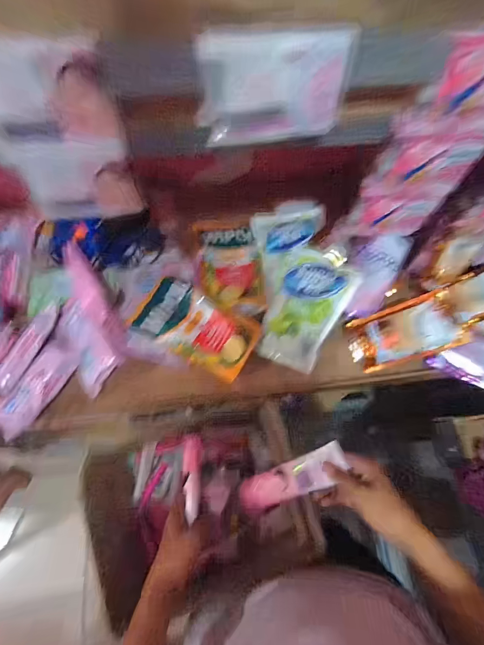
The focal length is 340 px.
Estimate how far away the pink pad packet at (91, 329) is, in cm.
60.3
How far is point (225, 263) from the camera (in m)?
0.696
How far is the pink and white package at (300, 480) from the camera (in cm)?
49.4
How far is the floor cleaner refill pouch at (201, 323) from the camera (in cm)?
62.5
